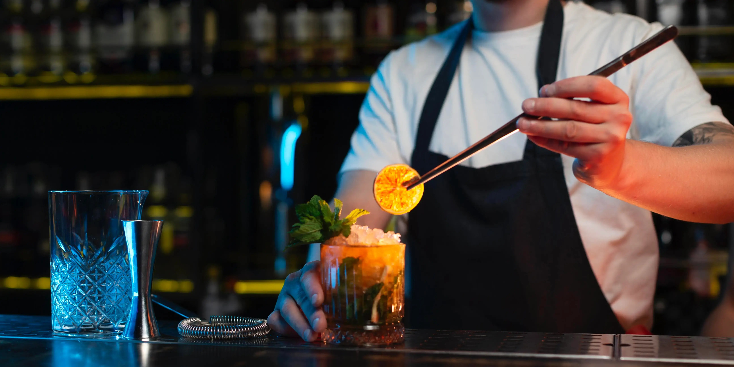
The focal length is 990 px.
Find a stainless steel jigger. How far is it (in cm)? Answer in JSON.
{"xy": [142, 277], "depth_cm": 99.1}
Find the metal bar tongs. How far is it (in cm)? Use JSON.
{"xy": [513, 122], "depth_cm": 92.4}
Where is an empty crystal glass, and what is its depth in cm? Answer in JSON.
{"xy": [91, 259], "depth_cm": 101.0}
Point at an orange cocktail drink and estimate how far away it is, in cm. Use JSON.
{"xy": [363, 287], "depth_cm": 92.1}
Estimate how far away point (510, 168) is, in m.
1.323
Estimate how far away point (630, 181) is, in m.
1.008
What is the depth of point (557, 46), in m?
1.358
